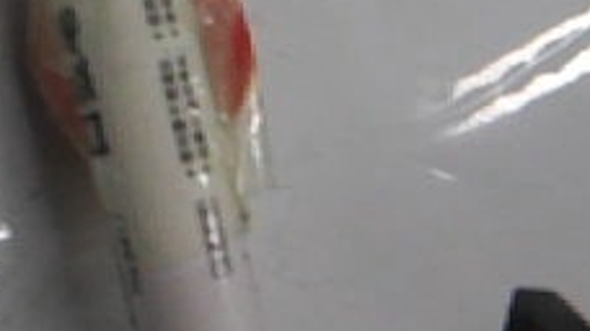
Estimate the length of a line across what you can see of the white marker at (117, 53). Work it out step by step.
Physical span ≈ 1.6 cm
Endpoints: (72, 65), (198, 34)
Span in the image = √((198 − 72)² + (65 − 34)²) = 130 px
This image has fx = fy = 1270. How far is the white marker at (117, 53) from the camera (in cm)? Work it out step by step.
Distance from the camera = focal length × physical span ÷ span in the image = 1270 × 1.6 ÷ 130 = 15.6 cm
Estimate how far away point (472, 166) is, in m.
0.201
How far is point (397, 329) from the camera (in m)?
0.192
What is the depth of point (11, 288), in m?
0.167
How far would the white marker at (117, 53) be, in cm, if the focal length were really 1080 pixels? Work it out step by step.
Distance from the camera = focal length × physical span ÷ span in the image = 1080 × 1.6 ÷ 130 = 13.3 cm
